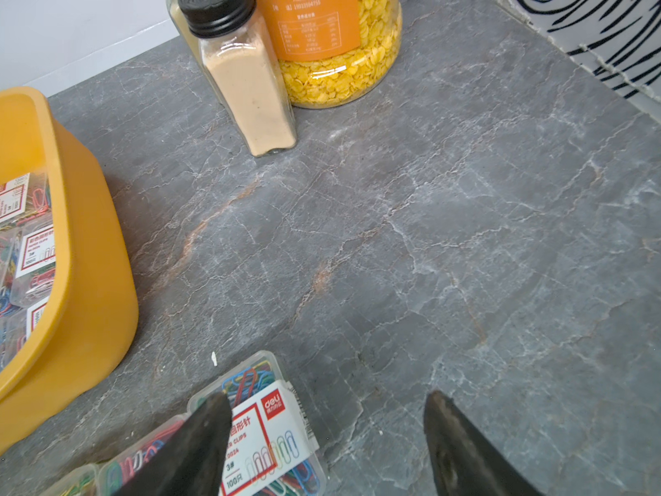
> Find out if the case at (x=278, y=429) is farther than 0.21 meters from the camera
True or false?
False
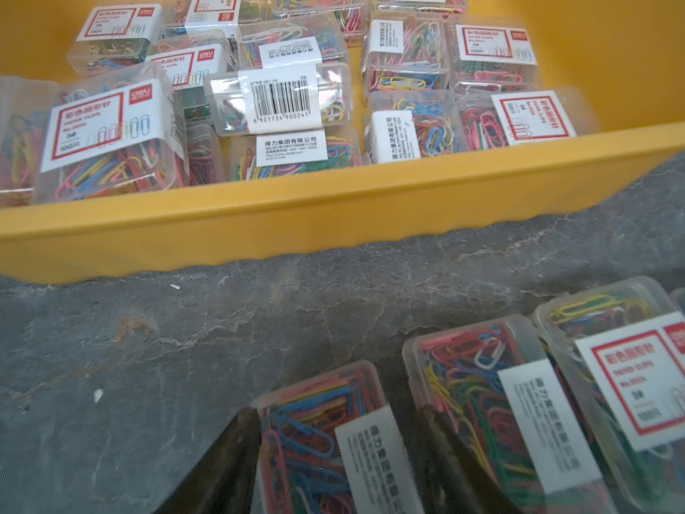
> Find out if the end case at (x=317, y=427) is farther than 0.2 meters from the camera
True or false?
False
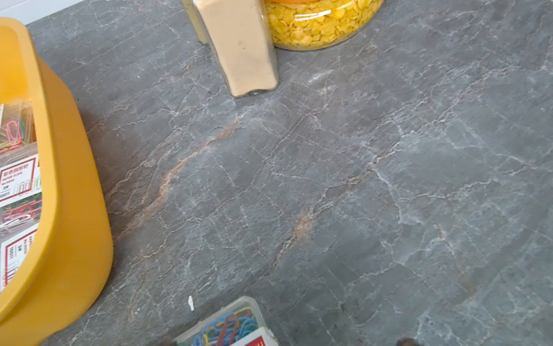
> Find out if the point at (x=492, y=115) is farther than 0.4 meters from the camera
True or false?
False
